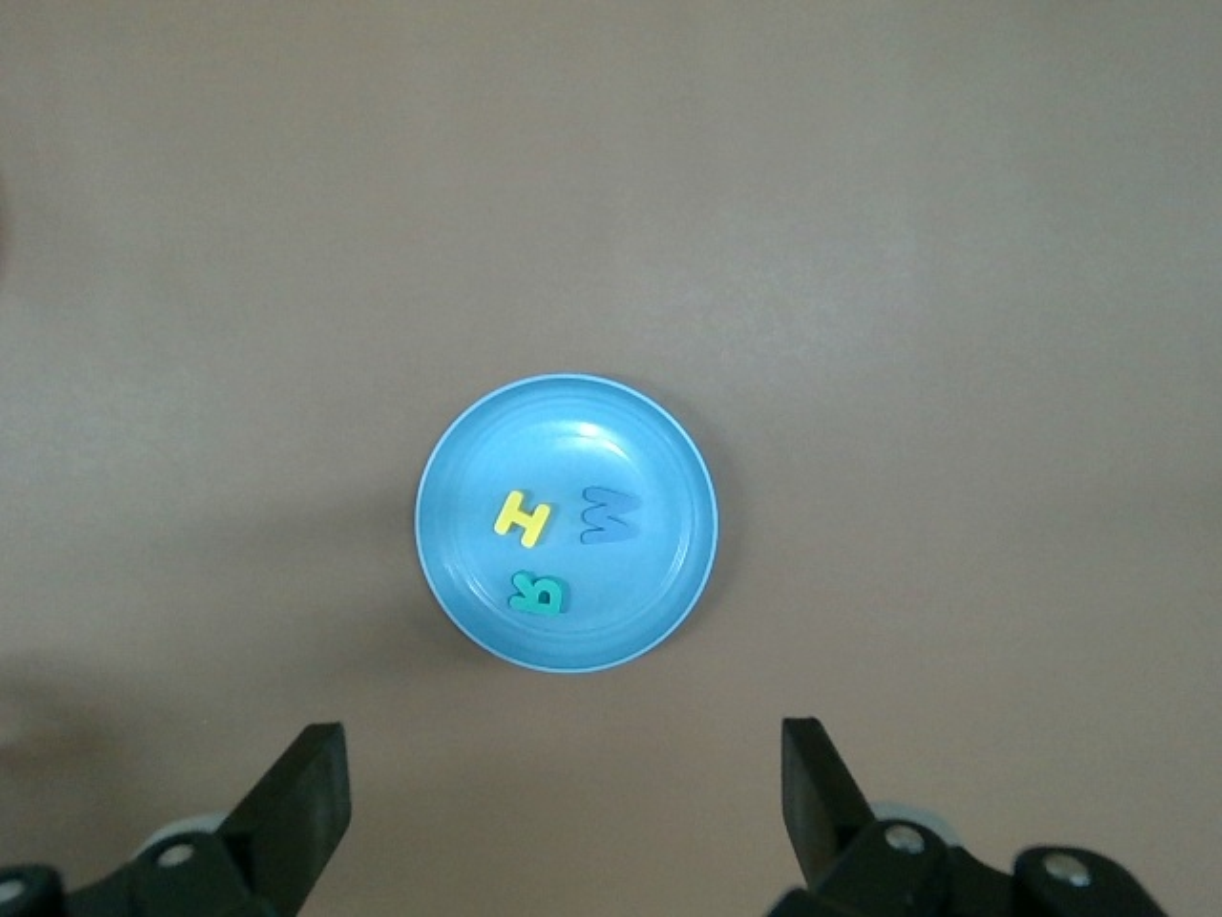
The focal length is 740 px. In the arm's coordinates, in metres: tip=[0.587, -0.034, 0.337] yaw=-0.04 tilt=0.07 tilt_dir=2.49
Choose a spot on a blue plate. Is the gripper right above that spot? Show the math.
Blue plate: at (566, 505)
Going straight down, the gripper lands at: (621, 511)
Offset right in the picture ≈ -0.037 m
Offset up in the picture ≈ 0.005 m
Picture right, in the arm's axes = (cos(yaw), sin(yaw)) = (cos(-0.04), sin(-0.04)) = (0.999, -0.040)
Picture up, in the arm's axes = (-sin(yaw), cos(yaw)) = (0.040, 0.999)
Move = offset right × picture right + offset up × picture up = -0.037 × (0.999, -0.040) + 0.005 × (0.040, 0.999) = (-0.037, 0.006) m
Goal = tip + move = (0.587, -0.034) + (-0.037, 0.006) = (0.550, -0.028) m
Distance to move = √((-0.037)² + 0.006²) = 0.037 m
Lined up (within 0.02 m)? 0.037 ≥ 0.02, so no
